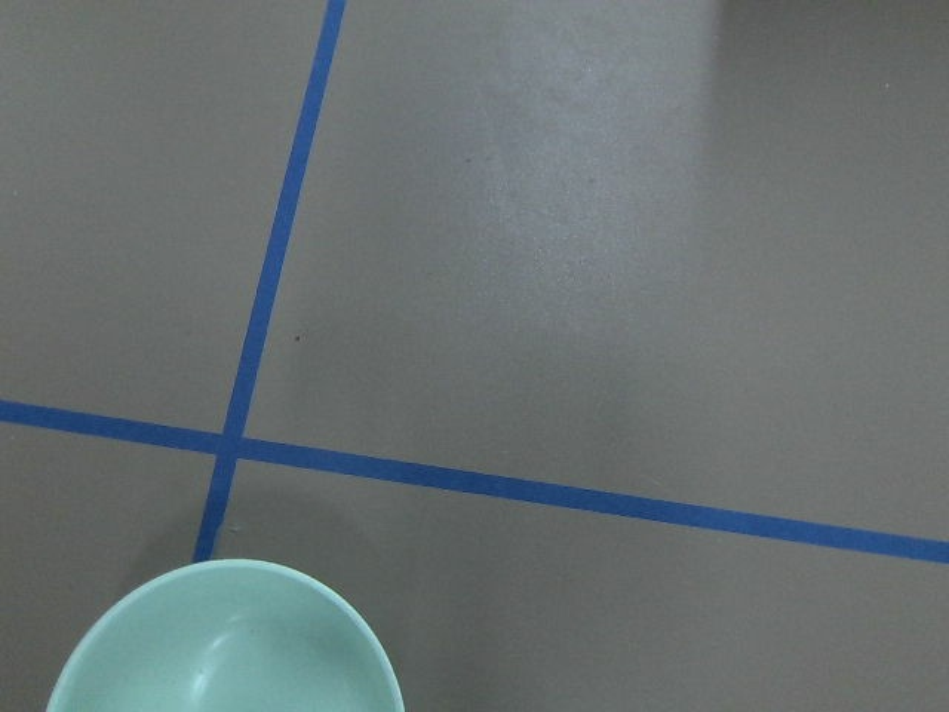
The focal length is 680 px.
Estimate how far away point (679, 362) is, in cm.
34.7
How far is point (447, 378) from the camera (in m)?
0.34
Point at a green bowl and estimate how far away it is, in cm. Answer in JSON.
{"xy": [232, 634], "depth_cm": 30.4}
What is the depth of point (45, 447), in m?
0.33
